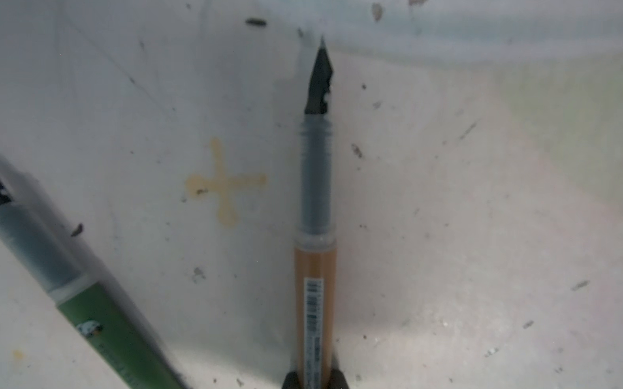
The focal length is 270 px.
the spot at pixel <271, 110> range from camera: 7.4 centimetres.
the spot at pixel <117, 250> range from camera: 8.7 centimetres.
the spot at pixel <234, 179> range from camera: 7.8 centimetres.
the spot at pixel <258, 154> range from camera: 7.6 centimetres.
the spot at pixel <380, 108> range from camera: 7.1 centimetres.
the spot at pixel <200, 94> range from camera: 7.4 centimetres.
